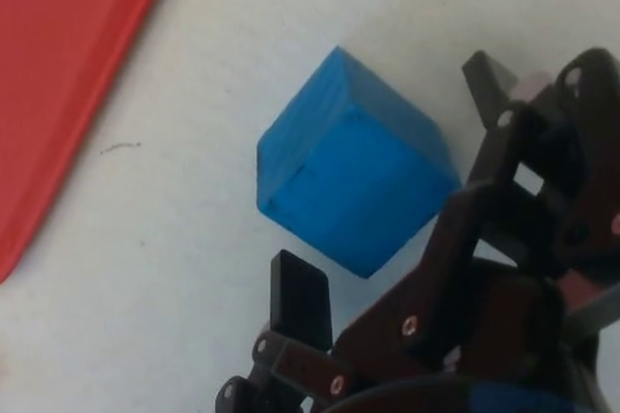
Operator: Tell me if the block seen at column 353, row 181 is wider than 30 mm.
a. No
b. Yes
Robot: b. Yes
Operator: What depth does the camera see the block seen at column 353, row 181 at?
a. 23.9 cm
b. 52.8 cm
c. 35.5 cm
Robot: a. 23.9 cm
